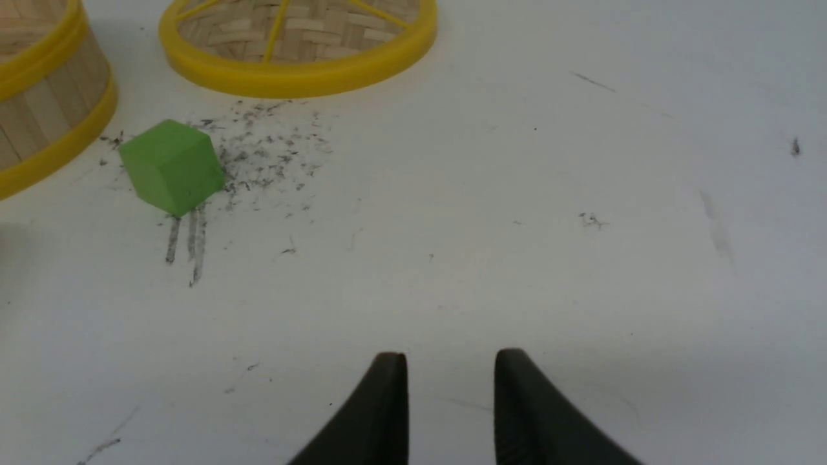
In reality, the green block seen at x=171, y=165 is 4.4 centimetres wide.
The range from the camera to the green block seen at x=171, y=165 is 27.7 centimetres.
